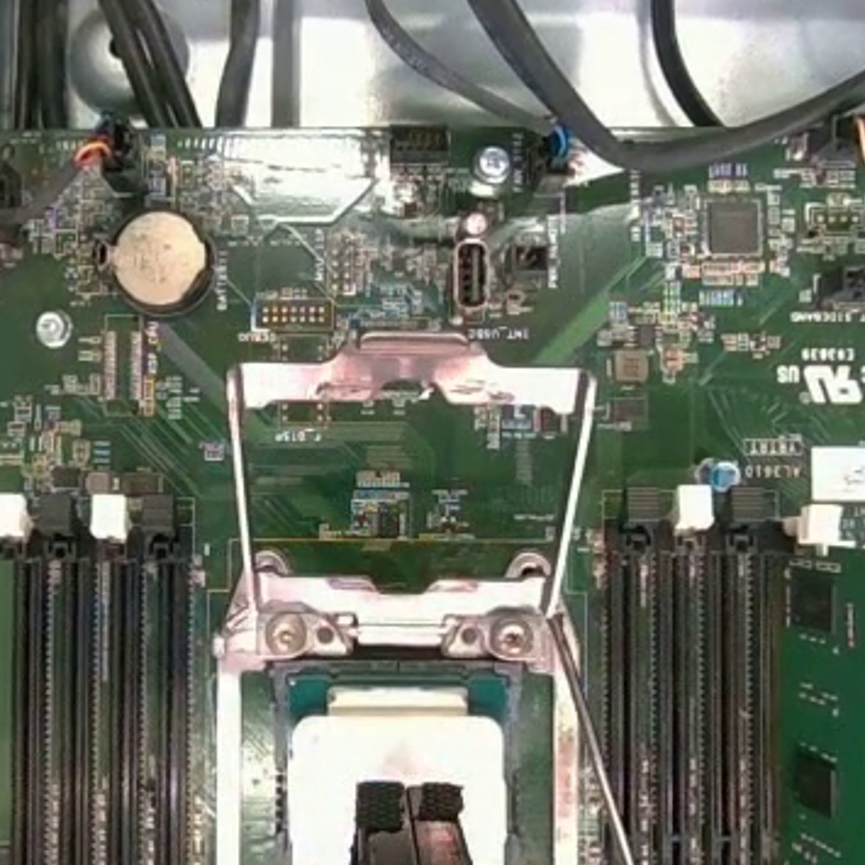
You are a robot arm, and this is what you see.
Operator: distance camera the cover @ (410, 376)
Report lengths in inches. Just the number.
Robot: 7.8
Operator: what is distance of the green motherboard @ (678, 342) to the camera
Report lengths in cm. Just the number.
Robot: 20.6
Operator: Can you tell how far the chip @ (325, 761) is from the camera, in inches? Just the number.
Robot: 7.7
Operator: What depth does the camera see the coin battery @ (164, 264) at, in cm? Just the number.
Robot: 20.2
